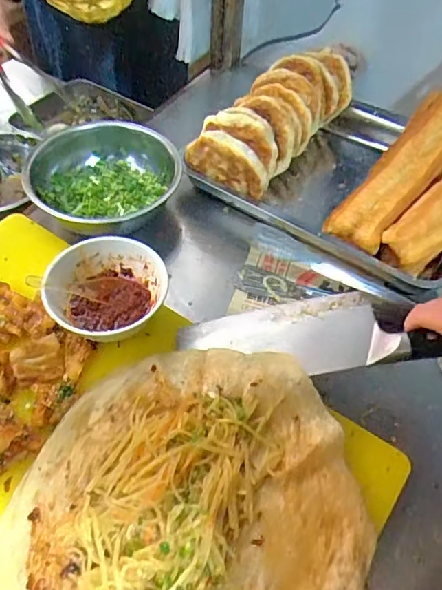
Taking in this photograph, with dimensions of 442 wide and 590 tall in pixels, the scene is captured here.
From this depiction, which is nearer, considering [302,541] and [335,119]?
[302,541]

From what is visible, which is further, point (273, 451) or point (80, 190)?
point (80, 190)

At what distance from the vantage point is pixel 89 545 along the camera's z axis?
0.406m

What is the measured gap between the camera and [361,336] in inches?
19.50

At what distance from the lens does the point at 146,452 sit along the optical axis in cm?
44.9

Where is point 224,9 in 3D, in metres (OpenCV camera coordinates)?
(0.005, -0.470, 0.830)

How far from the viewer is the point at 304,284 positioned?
0.615m

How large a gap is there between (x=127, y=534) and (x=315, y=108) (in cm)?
59.3

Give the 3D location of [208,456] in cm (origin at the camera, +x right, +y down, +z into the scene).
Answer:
(-1.1, 14.4, 45.5)

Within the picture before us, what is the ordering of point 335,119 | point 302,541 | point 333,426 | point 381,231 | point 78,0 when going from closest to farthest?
point 302,541
point 333,426
point 381,231
point 78,0
point 335,119

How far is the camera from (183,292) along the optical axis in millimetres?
607

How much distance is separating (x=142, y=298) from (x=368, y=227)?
277 millimetres

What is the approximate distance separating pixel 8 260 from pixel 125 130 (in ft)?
0.765

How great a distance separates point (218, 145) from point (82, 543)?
45.0 cm

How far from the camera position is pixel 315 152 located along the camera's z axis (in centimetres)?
81.9

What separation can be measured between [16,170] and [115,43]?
0.968ft

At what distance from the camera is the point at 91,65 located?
38.45 inches

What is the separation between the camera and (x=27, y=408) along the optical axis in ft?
1.585

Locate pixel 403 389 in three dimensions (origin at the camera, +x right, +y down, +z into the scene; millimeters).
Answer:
(192, 99, 545)

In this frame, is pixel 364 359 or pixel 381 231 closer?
pixel 364 359

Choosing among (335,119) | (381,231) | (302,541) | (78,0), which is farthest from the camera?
(335,119)

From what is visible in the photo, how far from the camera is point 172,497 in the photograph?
43.0 centimetres

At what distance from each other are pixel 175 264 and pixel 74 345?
0.172 meters
